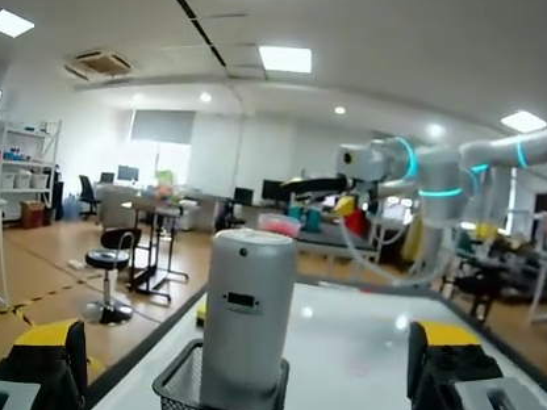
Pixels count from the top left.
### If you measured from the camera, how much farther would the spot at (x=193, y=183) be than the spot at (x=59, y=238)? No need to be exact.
Around 7ft

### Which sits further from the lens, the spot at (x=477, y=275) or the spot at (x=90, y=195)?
The spot at (x=90, y=195)

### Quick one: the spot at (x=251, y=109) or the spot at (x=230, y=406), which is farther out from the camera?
The spot at (x=251, y=109)

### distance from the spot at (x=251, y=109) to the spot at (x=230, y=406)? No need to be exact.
Around 17ft

